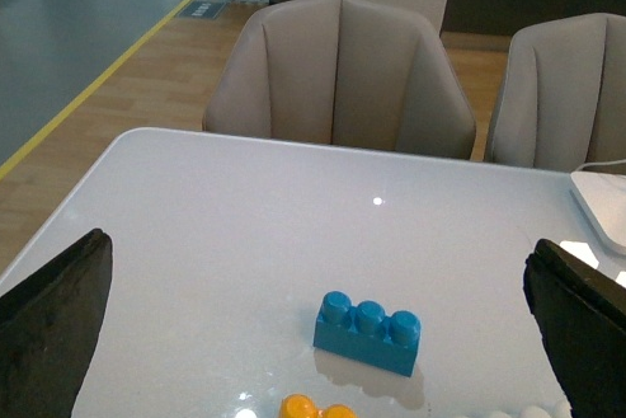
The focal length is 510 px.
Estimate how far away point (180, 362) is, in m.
0.47
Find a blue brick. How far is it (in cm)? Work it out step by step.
Location: (357, 333)
Endpoints: (318, 316), (416, 346)
Apparent size = √((416 − 318)² + (346 − 316)²) = 102 px
True size ≈ 8.9 cm
Distance from the camera = focal length × true size / apparent size = 510 × 8.9 / 102 = 44.5 cm
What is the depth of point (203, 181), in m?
0.74
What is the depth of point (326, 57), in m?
0.86
